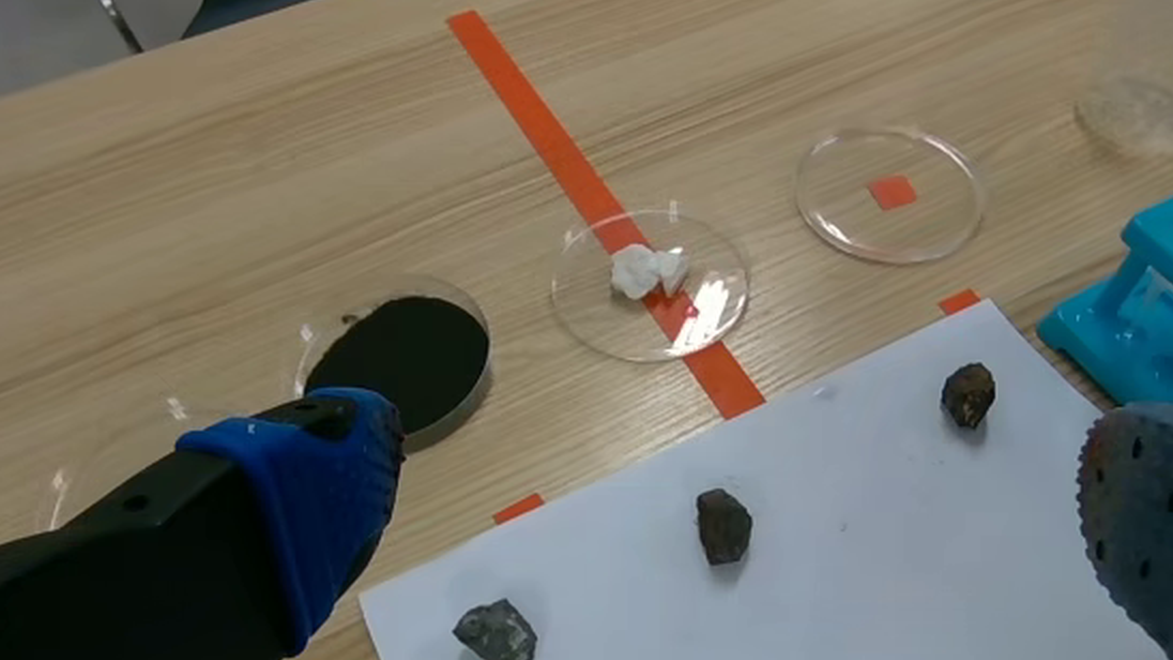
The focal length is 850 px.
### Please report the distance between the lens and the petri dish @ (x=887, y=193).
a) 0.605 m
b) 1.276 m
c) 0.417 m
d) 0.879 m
c) 0.417 m

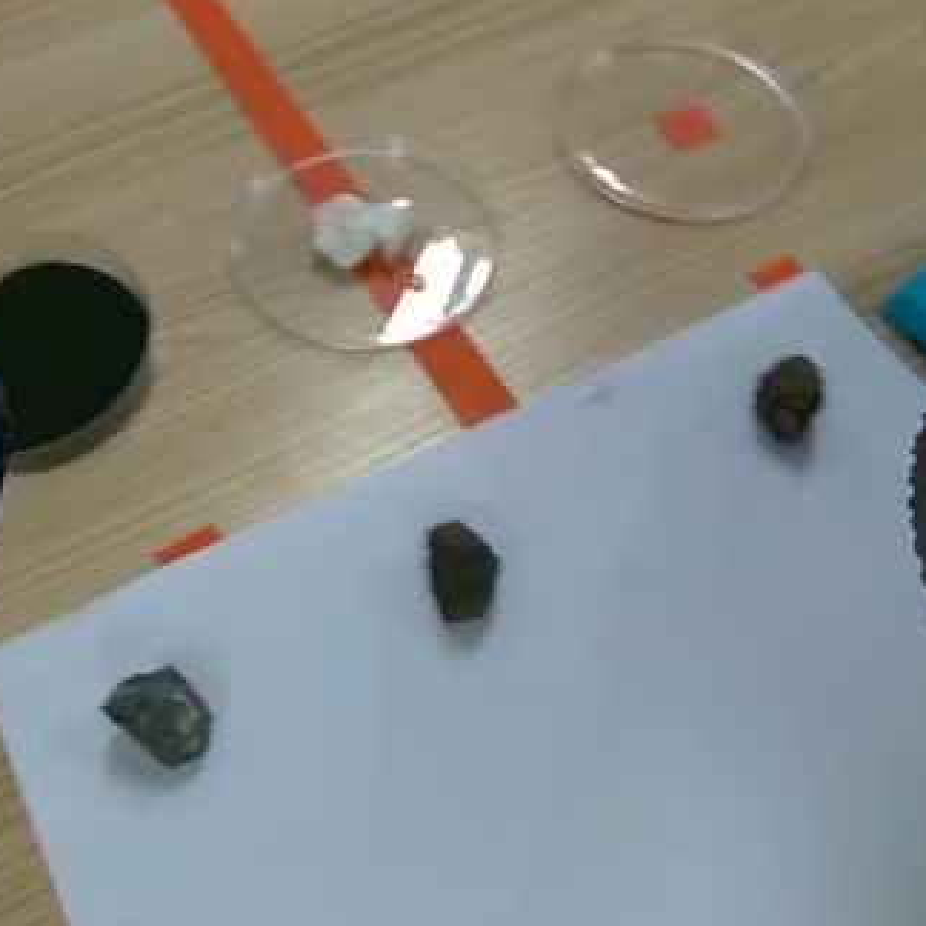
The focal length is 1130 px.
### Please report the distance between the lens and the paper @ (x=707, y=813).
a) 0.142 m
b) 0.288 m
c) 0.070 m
b) 0.288 m

